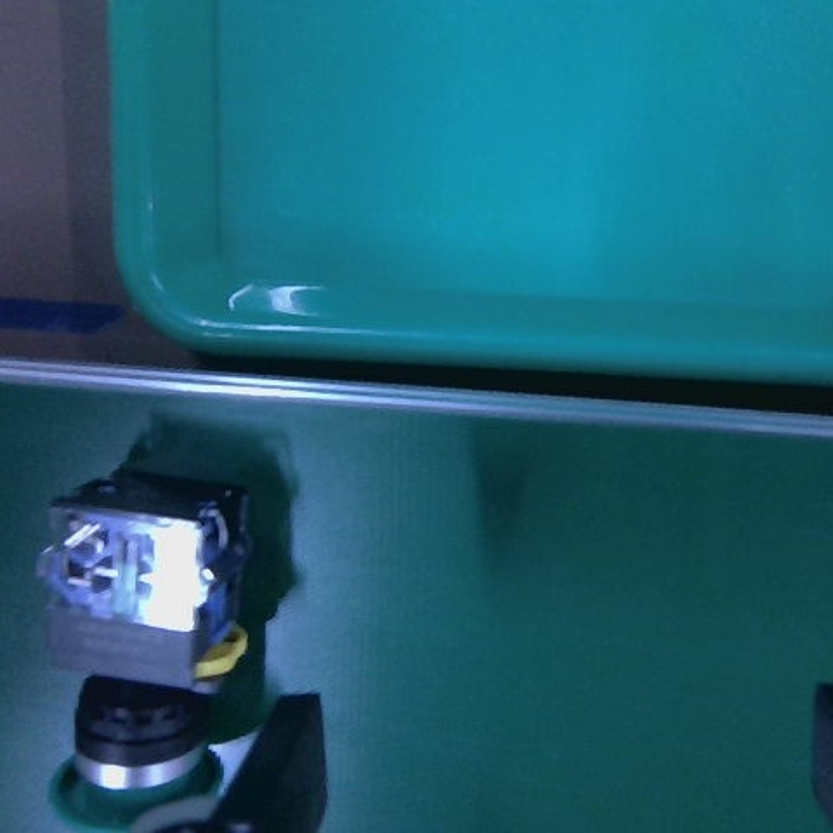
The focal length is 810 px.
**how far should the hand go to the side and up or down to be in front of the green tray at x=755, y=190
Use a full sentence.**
To aim the arm at the green tray at x=755, y=190, jog it 64 millimetres right and 116 millimetres up.

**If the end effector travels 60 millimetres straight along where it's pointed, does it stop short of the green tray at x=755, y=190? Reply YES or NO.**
YES

